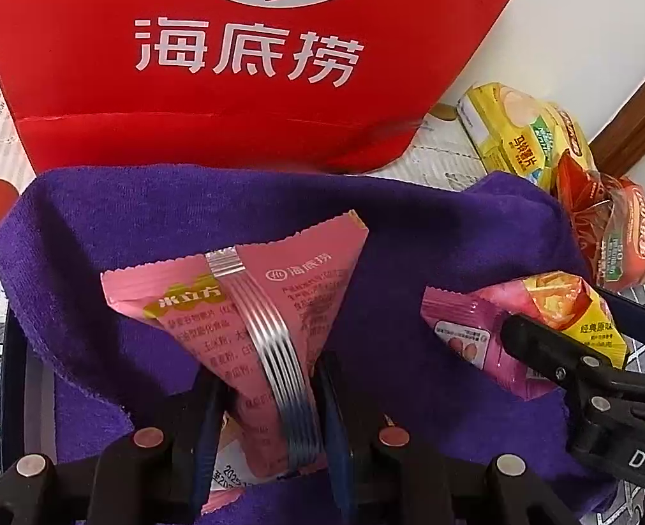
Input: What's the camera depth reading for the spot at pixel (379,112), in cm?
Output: 19.3
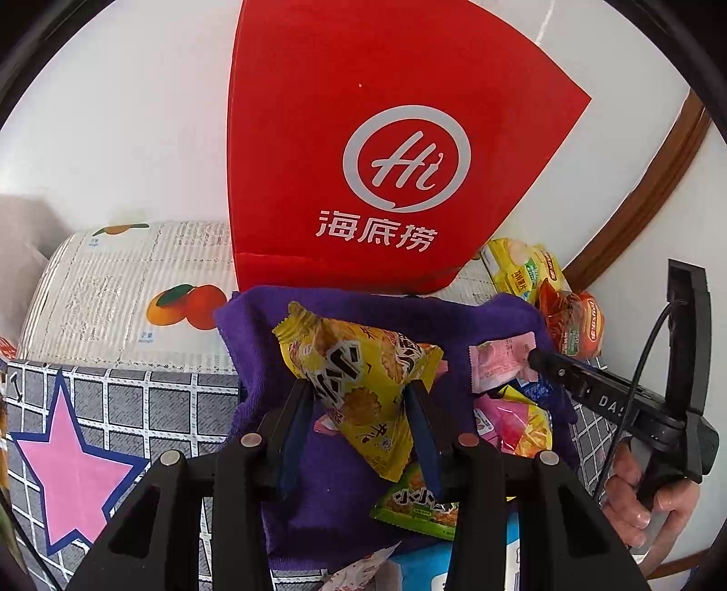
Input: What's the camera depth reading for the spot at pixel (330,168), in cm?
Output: 15.6
